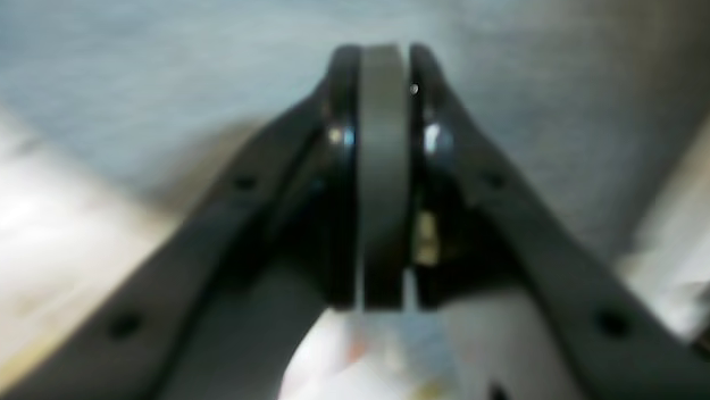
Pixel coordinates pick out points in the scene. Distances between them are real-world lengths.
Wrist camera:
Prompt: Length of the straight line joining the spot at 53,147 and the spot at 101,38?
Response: I get 3.6 centimetres.

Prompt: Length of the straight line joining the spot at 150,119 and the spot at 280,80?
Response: I get 4.1 centimetres.

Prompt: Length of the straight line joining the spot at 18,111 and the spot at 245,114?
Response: I get 7.0 centimetres.

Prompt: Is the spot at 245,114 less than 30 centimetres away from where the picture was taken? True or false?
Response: True.

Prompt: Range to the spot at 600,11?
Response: It's 17.0 centimetres away.

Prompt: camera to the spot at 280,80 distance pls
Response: Maybe 17.8 centimetres.

